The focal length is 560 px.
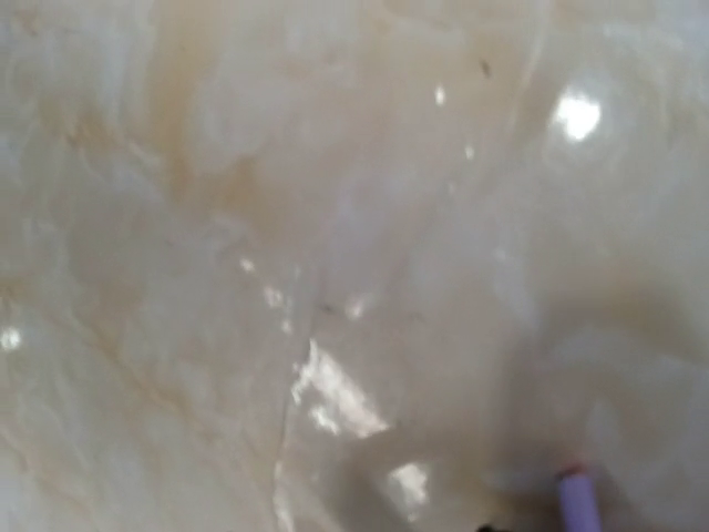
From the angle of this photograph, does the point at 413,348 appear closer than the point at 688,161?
No

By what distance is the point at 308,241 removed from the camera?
11.5cm

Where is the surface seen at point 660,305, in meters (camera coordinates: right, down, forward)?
(0.053, 0.007, 0.088)

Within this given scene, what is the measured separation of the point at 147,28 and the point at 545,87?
0.325ft

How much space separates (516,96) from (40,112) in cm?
13.4

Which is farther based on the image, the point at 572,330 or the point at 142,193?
the point at 142,193

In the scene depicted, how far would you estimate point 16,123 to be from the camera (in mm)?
157

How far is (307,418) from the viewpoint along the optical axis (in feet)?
0.380

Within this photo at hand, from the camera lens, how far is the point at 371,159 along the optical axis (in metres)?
0.109

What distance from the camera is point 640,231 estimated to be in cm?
9.0

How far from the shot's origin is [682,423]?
0.284 ft

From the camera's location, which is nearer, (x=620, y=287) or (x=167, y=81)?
(x=620, y=287)

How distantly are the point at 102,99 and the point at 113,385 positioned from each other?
7.6 centimetres

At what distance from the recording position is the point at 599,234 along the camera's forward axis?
0.303 ft

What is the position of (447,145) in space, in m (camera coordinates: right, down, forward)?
(0.018, -0.022, 0.103)

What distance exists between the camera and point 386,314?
0.356 ft

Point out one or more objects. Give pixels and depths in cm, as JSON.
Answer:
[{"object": "blurred lavender stub", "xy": [578, 501], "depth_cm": 9.0}]

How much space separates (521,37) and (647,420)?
0.072m
